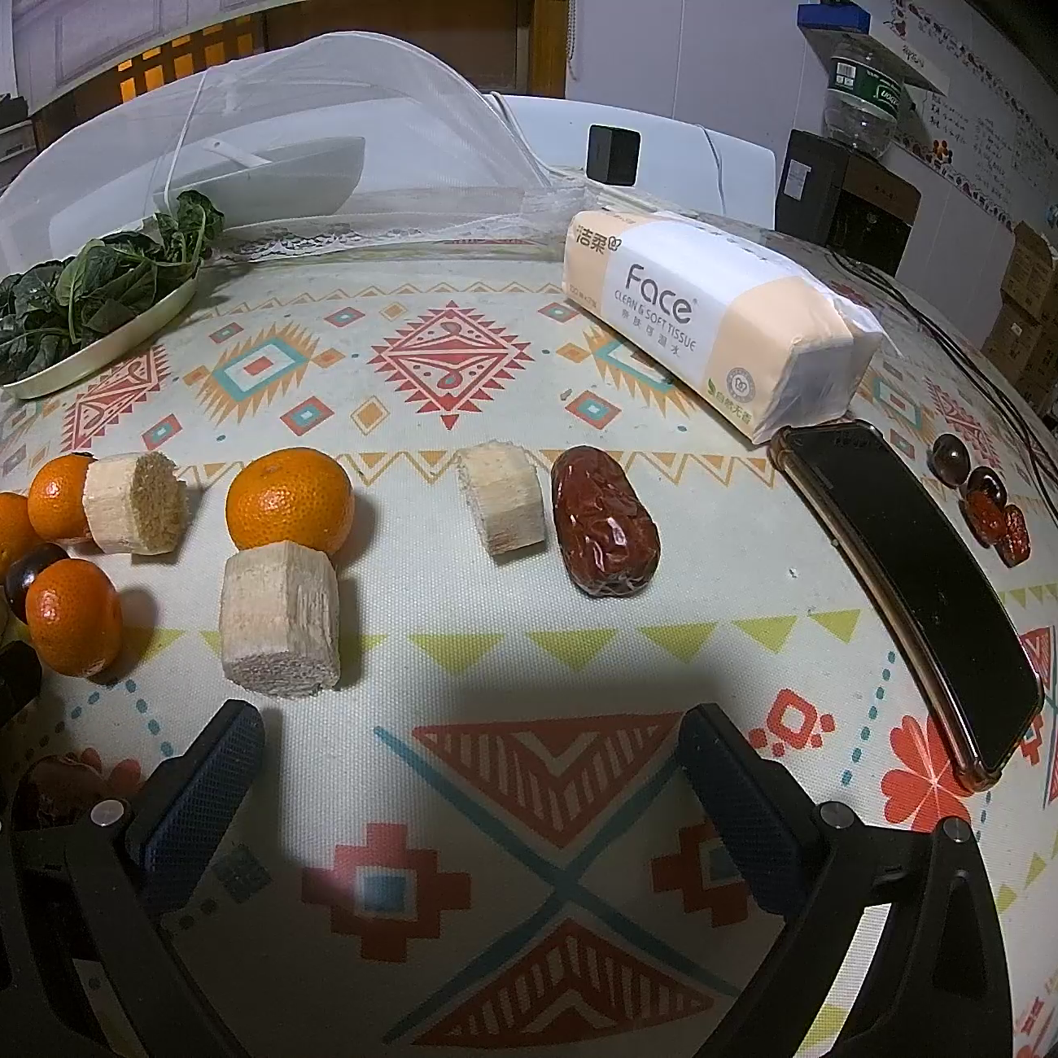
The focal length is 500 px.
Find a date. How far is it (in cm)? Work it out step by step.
Position in the image: (607, 534)
Endpoints: (556, 532), (646, 510)
Apparent size = √((646 − 556)² + (532 − 510)²) = 93 px
Real size ≈ 2.4 cm
Distance from the camera = focal length × real size / apparent size = 500 × 2.4 / 93 = 12.9 cm
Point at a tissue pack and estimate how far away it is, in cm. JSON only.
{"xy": [729, 313], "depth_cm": 15.1}
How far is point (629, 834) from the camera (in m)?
0.098
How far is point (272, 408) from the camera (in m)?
0.191
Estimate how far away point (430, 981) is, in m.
0.079
